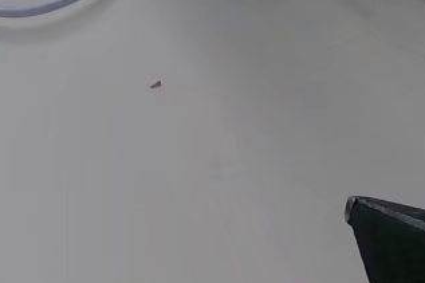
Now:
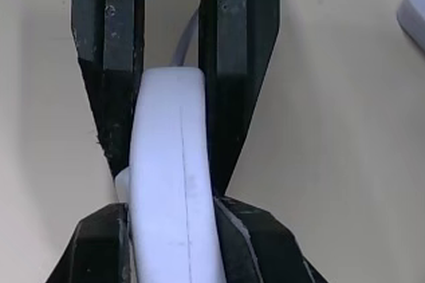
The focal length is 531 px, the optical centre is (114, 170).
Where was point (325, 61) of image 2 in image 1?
out of view
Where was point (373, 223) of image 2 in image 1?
[175, 38]
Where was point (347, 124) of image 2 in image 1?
out of view
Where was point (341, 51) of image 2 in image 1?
out of view
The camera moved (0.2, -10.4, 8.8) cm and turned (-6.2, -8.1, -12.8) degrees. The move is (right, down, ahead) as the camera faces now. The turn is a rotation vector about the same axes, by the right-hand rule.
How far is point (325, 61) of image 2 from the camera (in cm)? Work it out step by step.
Match in image 1: out of view, so can't triangulate
Depth ≈ 20.5 cm
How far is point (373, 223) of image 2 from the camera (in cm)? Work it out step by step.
Match in image 1: (175, 38)
Lens distortion: small
Corrected for the turn = (175, 38) rotated by (6.2, 8.1, 12.8) degrees = (292, -3)
Shift in y = -3 - 223 = -226 px
Pixels from centre = -3 - 170 = -173 px
Depth = (focal length · move down - pixels from centre · move ahead) / shift = (531 · (-10.4) - (-173) · 8.8) / (-226) = (-5522.4 - (-1522.4)) / (-226) = -4000 / (-226) = 17.7 cm
